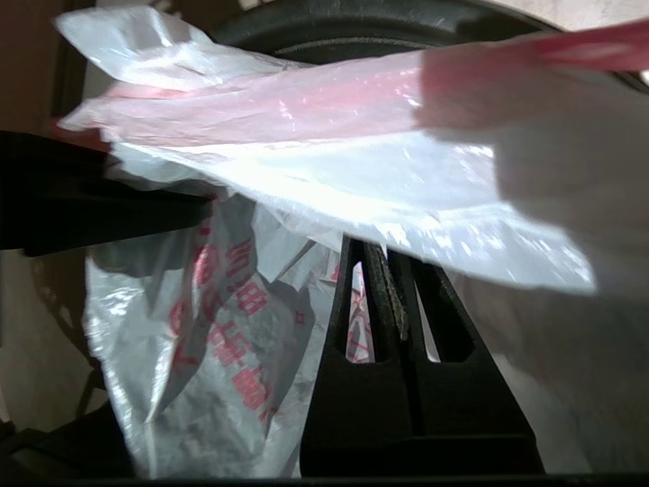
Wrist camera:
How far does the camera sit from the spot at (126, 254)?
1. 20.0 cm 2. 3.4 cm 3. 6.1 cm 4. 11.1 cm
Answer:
1
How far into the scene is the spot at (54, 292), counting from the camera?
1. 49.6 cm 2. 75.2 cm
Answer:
2
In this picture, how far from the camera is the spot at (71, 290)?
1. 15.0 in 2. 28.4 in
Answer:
2
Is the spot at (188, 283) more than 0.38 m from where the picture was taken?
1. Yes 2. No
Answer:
2
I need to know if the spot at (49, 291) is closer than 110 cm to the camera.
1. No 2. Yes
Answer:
2
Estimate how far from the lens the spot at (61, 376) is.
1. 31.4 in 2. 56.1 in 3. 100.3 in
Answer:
1
